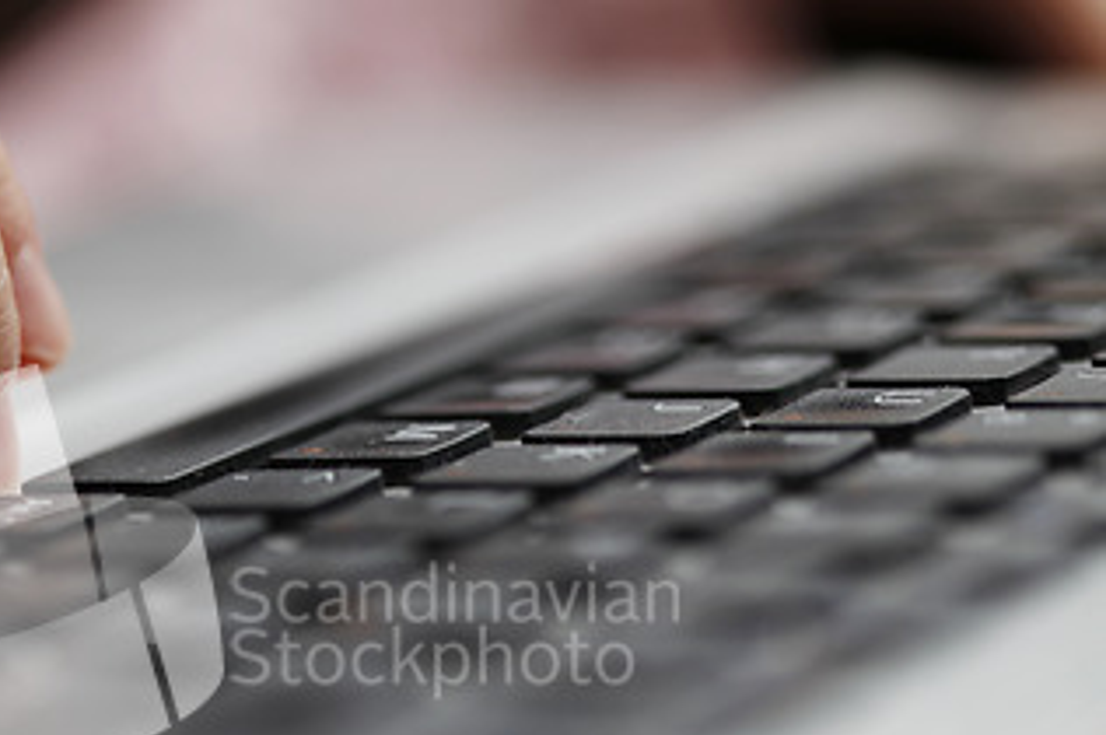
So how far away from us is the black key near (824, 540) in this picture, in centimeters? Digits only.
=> 24.8
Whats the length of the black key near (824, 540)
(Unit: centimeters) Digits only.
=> 1.6
